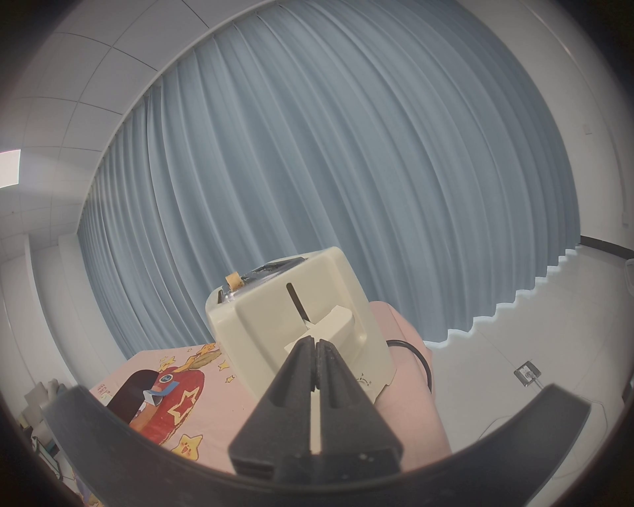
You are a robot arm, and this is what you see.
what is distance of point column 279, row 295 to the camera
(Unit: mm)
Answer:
The camera sees point column 279, row 295 at a depth of 108 millimetres.
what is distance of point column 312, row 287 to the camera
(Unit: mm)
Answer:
The camera sees point column 312, row 287 at a depth of 120 millimetres.
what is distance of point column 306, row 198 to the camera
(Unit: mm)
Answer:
The camera sees point column 306, row 198 at a depth of 787 millimetres.
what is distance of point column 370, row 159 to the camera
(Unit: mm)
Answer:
The camera sees point column 370, row 159 at a depth of 703 millimetres.
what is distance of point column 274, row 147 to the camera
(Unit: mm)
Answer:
The camera sees point column 274, row 147 at a depth of 788 millimetres.
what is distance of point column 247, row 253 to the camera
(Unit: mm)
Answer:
The camera sees point column 247, row 253 at a depth of 865 millimetres.
